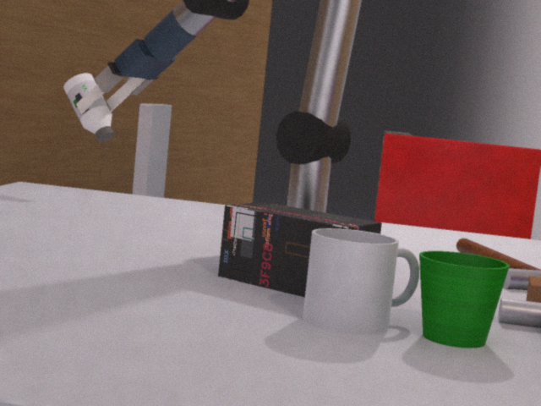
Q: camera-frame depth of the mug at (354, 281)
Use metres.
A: 0.87 m
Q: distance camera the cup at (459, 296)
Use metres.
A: 0.85 m
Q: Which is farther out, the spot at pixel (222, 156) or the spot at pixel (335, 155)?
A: the spot at pixel (222, 156)
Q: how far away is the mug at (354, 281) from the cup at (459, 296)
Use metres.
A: 0.10 m
